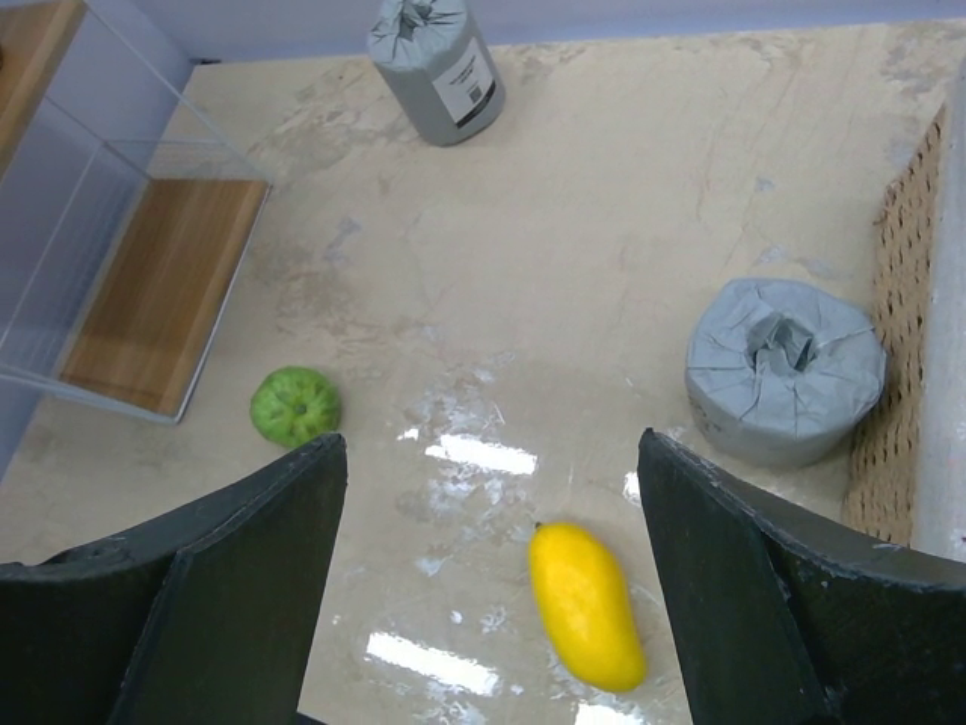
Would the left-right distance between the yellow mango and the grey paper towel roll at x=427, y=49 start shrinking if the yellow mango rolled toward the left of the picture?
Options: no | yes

yes

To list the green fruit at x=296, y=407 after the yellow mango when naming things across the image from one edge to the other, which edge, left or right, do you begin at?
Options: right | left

right

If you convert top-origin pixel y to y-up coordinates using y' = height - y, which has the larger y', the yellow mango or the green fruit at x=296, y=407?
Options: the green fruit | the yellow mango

the green fruit

